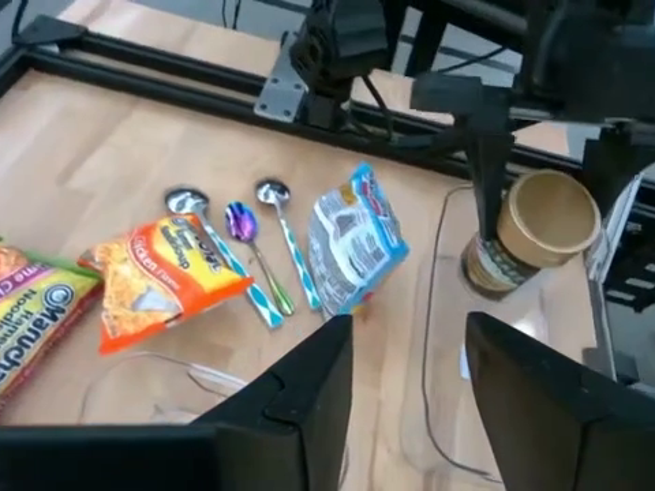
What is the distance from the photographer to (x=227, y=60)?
627mm

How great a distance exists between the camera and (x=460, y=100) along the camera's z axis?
0.237 meters

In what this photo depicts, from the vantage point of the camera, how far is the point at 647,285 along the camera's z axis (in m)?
0.642

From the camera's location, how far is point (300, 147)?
560 millimetres

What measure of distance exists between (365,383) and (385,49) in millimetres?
352

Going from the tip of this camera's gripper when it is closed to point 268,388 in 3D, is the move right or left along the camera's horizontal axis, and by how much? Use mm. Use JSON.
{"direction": "left", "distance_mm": 29}

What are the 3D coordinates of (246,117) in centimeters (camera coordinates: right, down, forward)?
(-10.0, -15.9, 56.2)

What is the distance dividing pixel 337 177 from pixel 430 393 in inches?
10.68

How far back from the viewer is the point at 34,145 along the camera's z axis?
1.670 feet

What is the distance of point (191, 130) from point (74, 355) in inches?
11.29

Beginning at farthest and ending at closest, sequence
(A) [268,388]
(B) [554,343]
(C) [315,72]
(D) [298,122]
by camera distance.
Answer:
(D) [298,122], (C) [315,72], (B) [554,343], (A) [268,388]

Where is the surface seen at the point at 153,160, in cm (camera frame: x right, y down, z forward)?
(-19.6, -9.7, 52.0)

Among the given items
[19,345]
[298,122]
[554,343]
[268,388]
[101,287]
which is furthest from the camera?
[298,122]

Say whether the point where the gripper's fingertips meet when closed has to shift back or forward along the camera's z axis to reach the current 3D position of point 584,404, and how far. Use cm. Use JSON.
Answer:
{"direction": "back", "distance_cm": 4.9}

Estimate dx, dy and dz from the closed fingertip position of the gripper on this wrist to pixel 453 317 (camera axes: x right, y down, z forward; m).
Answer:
(0.113, 0.055, 0.347)

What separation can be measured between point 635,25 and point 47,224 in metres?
0.502

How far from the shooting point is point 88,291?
1.317ft

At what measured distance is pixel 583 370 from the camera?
69 mm

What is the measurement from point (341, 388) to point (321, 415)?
0.69 inches

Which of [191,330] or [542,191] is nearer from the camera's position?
[542,191]

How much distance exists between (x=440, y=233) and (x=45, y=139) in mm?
456

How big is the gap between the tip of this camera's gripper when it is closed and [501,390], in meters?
0.031

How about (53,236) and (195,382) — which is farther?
(53,236)

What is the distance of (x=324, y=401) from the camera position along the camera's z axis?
69 millimetres

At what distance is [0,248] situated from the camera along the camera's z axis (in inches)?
15.78

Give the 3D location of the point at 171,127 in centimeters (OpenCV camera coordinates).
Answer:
(-18.7, -14.2, 55.0)
